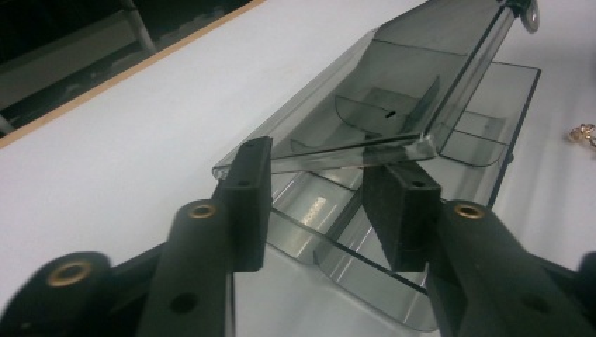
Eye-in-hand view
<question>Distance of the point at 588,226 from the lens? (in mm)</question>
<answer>About 167 millimetres</answer>
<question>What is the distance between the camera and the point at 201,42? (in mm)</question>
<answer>About 422 millimetres</answer>
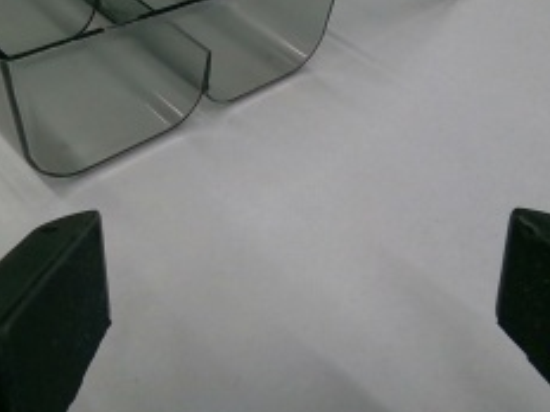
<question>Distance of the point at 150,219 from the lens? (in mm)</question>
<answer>About 142 millimetres</answer>
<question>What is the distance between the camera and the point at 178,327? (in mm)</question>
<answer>About 122 millimetres</answer>
